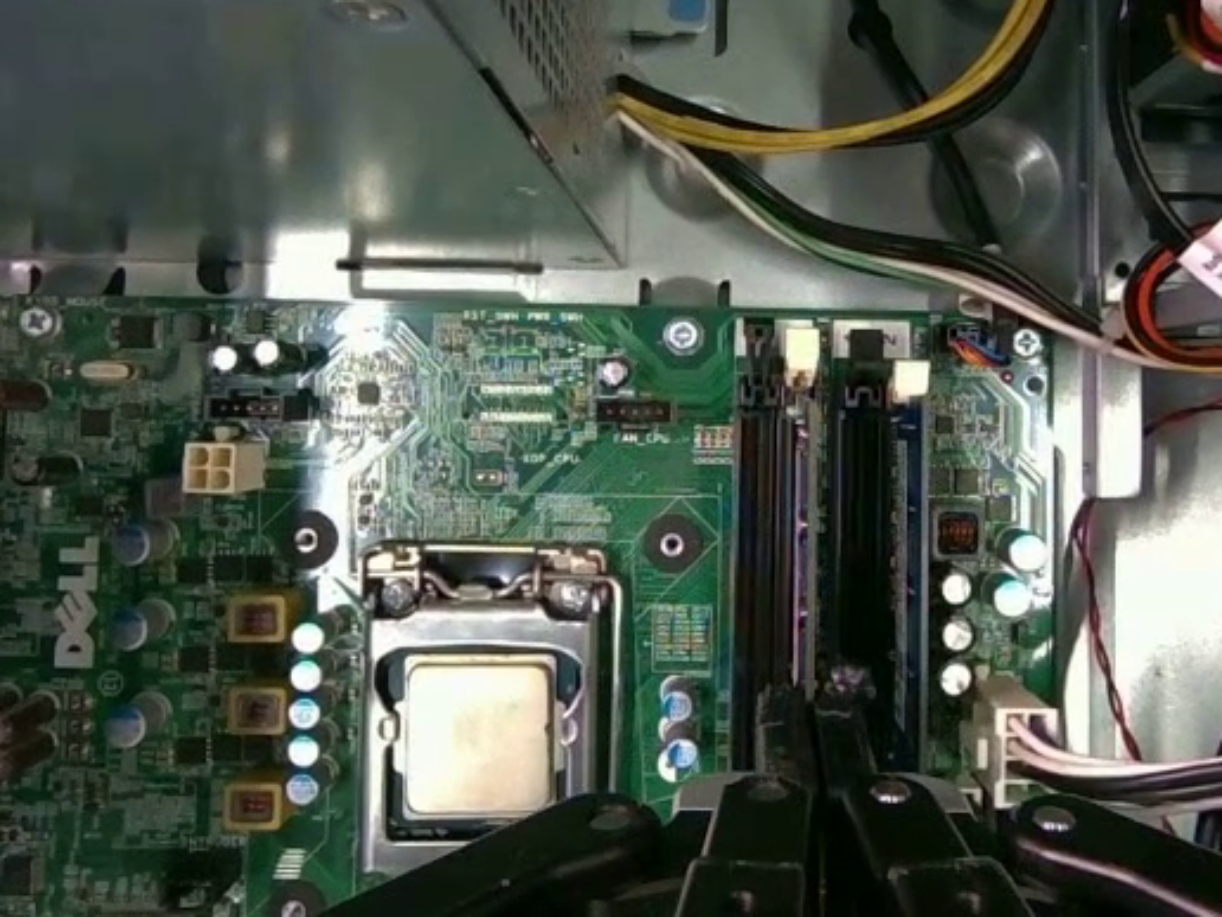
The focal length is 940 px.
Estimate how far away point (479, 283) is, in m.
0.199
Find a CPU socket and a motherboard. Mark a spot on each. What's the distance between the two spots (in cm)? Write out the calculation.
CPU socket: at (496, 693), depth ≈ 18.7 cm
Motherboard: at (372, 579), depth ≈ 19.0 cm
Offset in the image plane ≈ 3.4 cm
Depth offset = 19.0 - 18.7 = 0.3 cm
Straight-line distance = sqrt(offset in the image plane^2 + depth offset^2) = sqrt(3.4^2 + 0.3^2) = 3.4 cm
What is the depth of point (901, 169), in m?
0.210
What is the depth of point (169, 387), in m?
0.193
